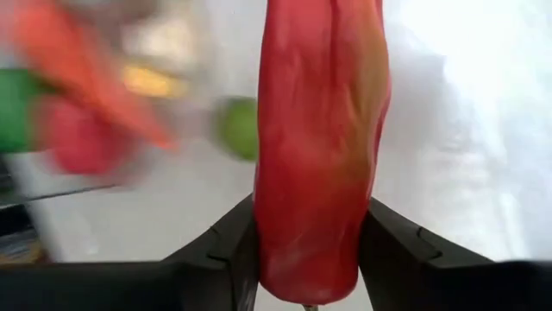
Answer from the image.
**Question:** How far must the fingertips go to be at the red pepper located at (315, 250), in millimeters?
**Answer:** Looks like 28 mm.

